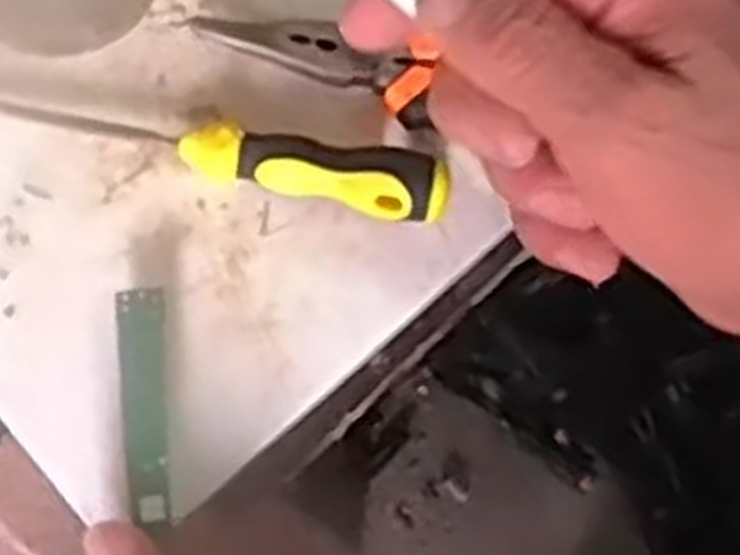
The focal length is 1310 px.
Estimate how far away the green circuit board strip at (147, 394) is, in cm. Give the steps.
Endpoints: (141, 286), (149, 530)
Physical span ≈ 7.1 cm
Apparent span = √((149 - 141)² + (530 - 286)²) = 244 px
Depth = focal length × physical span / apparent span = 1310 × 7.1 / 244 = 38.1 cm
